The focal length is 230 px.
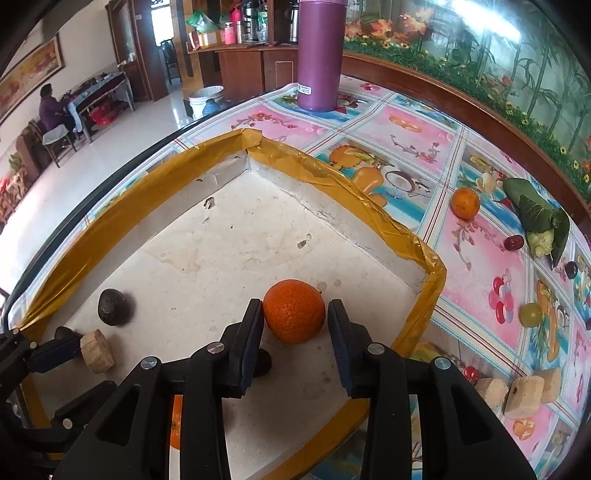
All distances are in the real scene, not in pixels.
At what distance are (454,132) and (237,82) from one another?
1.410 meters

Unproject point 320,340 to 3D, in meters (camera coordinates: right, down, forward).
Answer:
(0.015, 0.055, 0.124)

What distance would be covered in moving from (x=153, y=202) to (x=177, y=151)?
0.387 ft

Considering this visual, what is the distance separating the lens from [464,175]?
0.738ft

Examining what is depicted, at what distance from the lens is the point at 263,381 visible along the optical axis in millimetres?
111

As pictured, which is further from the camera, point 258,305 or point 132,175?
point 132,175

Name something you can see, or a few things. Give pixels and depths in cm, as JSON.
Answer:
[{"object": "orange", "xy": [294, 311], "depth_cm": 10.5}, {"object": "bench", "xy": [399, 127], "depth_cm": 27.4}]

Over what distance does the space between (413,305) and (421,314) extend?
0.035 m

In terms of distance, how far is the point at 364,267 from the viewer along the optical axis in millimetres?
149

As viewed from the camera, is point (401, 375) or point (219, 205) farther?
point (219, 205)

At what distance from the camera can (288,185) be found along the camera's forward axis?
6.75 inches

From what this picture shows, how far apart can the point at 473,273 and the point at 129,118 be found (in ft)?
11.968

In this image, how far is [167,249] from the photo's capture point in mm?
156

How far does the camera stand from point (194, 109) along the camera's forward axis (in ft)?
4.658

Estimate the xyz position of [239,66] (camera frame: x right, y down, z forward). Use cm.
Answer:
(-33.3, -110.9, 104.2)

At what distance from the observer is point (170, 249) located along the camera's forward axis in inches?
6.15

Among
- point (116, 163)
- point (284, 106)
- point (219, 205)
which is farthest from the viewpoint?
point (116, 163)

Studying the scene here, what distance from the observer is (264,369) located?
107 millimetres
